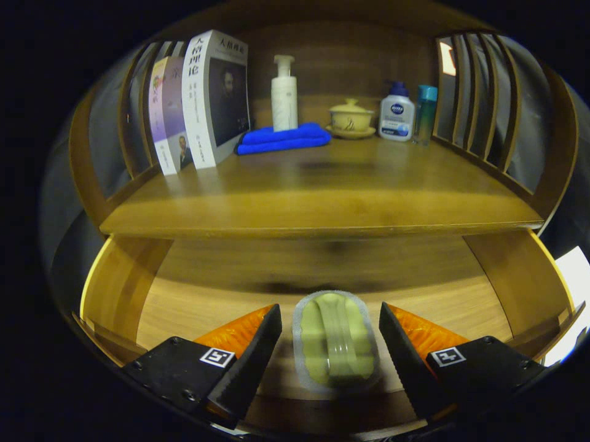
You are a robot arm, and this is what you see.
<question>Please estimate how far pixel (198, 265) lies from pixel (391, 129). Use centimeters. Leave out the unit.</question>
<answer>39.9</answer>
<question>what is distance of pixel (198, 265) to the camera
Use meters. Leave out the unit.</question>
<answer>0.261</answer>
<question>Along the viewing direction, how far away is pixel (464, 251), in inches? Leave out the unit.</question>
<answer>8.2</answer>
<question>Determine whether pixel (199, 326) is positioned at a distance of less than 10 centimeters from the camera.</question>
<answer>no</answer>
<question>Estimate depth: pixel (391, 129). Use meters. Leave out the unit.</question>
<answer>0.290</answer>
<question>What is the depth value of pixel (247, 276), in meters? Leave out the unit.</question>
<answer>0.234</answer>
